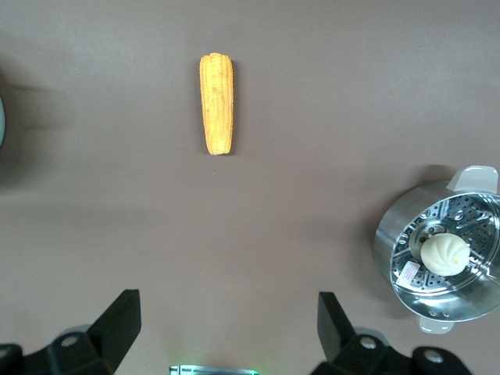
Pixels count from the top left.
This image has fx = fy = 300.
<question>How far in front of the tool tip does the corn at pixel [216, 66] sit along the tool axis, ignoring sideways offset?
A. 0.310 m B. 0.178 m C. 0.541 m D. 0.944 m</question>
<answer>A</answer>
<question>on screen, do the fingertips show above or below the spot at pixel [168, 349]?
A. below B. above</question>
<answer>B</answer>
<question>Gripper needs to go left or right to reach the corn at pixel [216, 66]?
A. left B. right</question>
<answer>A</answer>
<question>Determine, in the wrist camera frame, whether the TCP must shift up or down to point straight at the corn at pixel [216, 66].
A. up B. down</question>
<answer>A</answer>
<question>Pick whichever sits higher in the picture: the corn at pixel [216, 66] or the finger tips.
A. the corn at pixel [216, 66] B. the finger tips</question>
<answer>A</answer>
